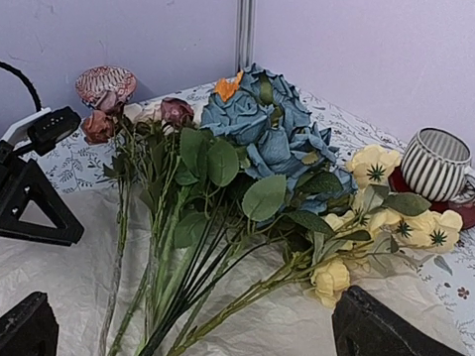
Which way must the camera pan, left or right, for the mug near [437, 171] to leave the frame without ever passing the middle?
left
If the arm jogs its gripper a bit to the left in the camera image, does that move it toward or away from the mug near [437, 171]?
away from
